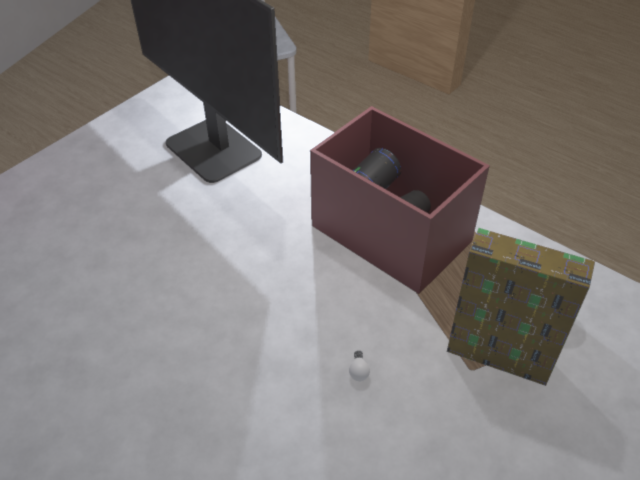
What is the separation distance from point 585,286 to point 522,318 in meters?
0.140

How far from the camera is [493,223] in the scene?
60.83 inches

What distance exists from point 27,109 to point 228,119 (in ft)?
6.941

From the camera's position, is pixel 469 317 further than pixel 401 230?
No

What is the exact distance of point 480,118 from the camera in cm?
320.4

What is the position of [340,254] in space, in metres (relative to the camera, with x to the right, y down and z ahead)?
(0.045, 0.032, 1.483)

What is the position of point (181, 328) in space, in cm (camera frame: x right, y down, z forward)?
(-27.5, 17.6, 135.0)

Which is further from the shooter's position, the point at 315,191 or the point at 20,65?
the point at 20,65

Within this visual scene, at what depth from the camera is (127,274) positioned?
4.749ft

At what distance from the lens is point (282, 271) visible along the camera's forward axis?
145.0 centimetres

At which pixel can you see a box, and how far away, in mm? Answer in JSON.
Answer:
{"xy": [517, 305], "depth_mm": 1137}

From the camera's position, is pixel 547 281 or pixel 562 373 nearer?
pixel 547 281

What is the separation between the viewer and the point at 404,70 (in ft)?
11.246

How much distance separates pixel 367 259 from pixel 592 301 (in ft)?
1.536

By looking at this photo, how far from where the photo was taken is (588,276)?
105.9 cm

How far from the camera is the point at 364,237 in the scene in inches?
56.00

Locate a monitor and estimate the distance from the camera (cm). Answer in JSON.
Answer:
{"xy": [220, 75], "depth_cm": 149.0}

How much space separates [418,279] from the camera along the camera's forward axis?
1.375 meters

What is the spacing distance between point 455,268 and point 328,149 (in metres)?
0.370
